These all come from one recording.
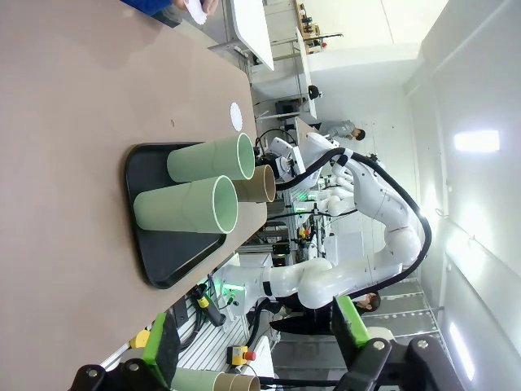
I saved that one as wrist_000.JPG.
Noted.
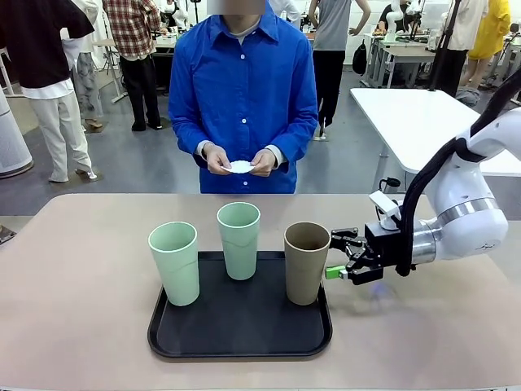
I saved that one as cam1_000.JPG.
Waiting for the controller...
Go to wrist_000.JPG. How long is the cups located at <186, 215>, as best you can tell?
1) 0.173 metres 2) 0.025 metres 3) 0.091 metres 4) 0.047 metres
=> 1)
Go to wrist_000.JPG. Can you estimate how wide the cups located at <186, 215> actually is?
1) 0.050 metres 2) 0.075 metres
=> 2)
